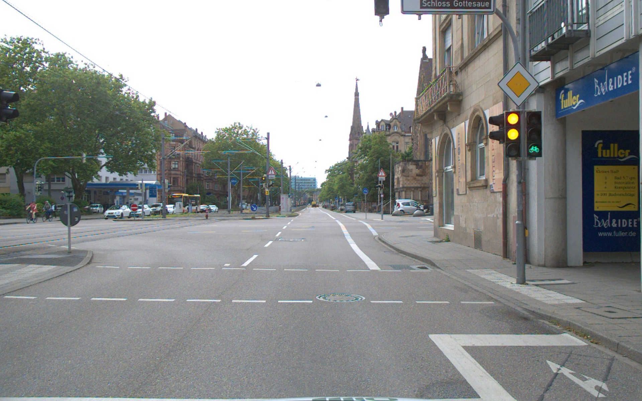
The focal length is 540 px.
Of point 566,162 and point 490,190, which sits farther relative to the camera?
point 490,190

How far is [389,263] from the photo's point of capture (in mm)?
13631

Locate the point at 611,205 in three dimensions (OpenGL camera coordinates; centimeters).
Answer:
(654, -17, -1237)

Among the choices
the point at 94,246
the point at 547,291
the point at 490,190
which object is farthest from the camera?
the point at 94,246

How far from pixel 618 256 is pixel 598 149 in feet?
8.13

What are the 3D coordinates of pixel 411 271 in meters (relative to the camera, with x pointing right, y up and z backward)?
(1.90, -1.57, -12.03)

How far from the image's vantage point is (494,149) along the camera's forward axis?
14.5m

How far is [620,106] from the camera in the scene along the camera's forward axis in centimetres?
1232

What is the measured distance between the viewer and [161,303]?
7852 millimetres

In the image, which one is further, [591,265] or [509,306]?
[591,265]

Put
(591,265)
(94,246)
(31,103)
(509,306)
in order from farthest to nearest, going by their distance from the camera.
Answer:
(31,103) > (94,246) > (591,265) > (509,306)

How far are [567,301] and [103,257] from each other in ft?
37.3

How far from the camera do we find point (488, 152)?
1514 cm

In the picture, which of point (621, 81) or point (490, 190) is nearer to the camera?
point (621, 81)

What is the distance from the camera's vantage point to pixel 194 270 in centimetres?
1155

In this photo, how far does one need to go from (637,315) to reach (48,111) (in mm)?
76393

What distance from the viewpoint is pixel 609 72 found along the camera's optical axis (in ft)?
33.0

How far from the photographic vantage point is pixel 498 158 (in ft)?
46.7

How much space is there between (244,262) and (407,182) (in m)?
60.1

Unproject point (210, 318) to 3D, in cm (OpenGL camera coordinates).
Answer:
(-150, -149, -698)

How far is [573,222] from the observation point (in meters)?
12.3

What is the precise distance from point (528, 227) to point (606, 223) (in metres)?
1.70

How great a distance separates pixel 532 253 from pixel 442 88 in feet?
25.1
